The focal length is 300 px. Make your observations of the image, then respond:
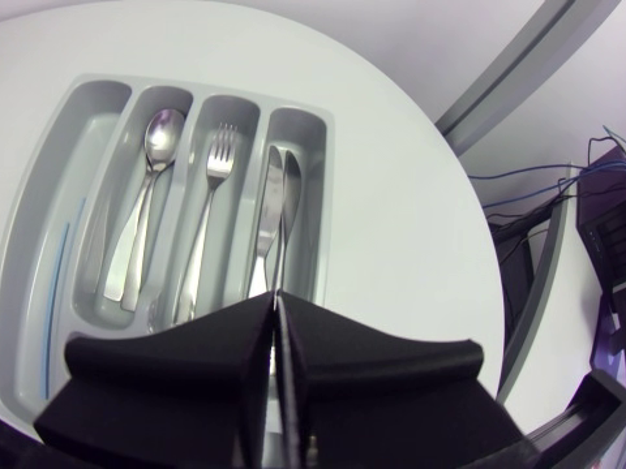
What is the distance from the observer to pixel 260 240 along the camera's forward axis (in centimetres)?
26.1

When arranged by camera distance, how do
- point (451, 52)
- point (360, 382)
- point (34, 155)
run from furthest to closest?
point (451, 52)
point (34, 155)
point (360, 382)

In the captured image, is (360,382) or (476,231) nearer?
(360,382)

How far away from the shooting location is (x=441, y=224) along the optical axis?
1.161 ft

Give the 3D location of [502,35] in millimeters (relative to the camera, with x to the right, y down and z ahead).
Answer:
(418, -403, 422)

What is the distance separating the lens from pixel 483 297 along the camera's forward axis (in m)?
0.342

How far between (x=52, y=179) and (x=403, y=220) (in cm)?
38.3

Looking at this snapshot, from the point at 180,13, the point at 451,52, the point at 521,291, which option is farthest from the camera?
the point at 521,291

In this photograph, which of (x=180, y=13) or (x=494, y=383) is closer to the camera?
(x=494, y=383)

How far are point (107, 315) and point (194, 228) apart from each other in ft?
0.376

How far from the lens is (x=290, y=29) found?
40.0cm

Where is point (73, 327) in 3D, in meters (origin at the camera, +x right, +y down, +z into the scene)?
(-0.175, 0.074, 0.160)

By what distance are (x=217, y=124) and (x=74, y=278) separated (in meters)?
0.200

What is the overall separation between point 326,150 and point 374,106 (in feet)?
0.592

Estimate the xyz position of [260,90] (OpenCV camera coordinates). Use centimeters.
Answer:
(-6.3, -18.0, 33.6)

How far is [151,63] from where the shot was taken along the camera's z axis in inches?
11.93

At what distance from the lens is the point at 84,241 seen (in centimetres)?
17.6

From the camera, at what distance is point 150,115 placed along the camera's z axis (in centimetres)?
24.9

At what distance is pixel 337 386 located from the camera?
1.58 inches

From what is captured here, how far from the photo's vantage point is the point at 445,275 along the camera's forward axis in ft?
1.088

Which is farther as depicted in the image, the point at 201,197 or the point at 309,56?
the point at 309,56

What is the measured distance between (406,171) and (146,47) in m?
0.401

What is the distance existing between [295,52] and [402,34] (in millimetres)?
265
